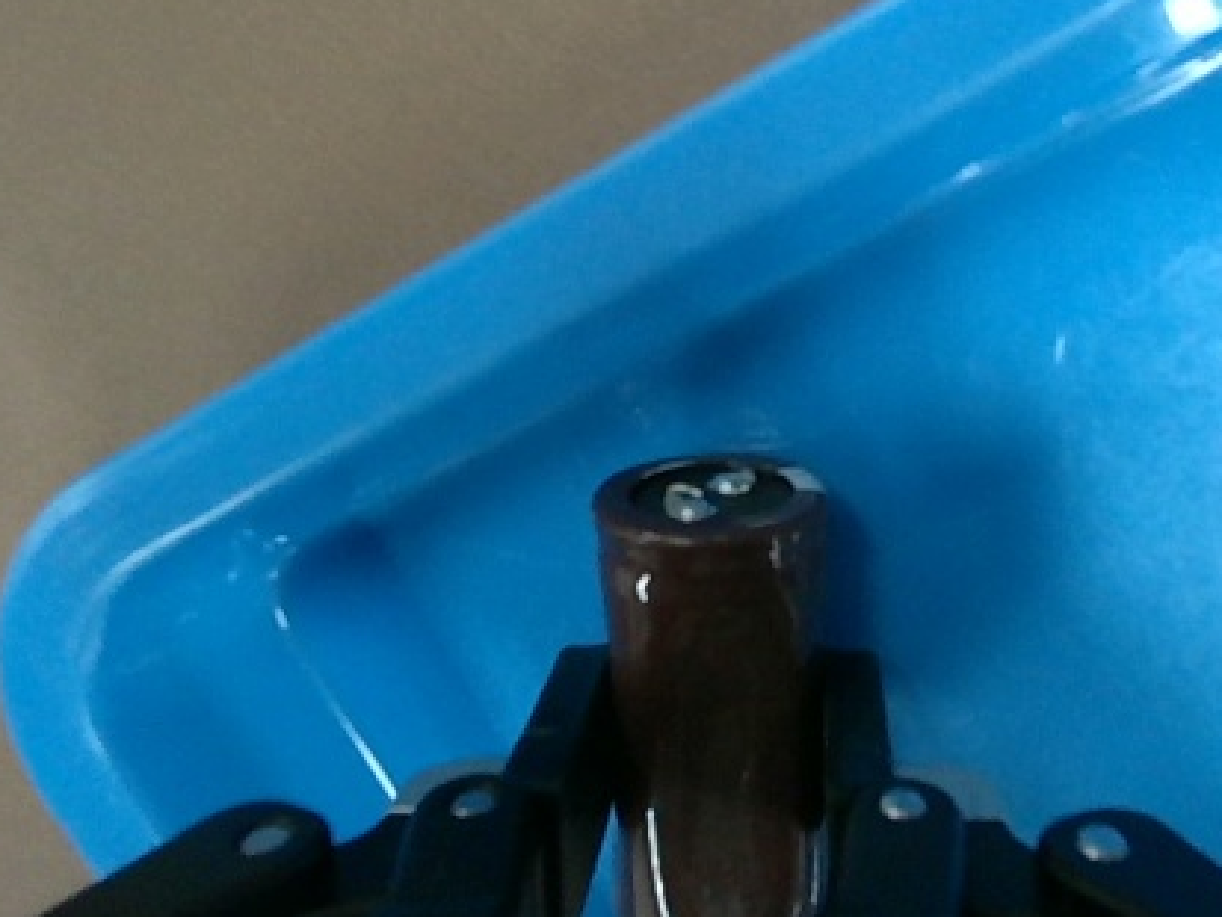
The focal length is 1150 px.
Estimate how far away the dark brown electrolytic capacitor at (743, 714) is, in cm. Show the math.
Physical size: about 2.5 cm
Edge pixels: (616, 714), (818, 714)
Apparent size = 818 - 616 = 202 px
Depth = focal length * physical size / apparent size = 1150 * 2.5 / 202 = 14.2 cm
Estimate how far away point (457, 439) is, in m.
0.161
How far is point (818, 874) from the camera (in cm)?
14.6
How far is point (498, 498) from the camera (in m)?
0.165
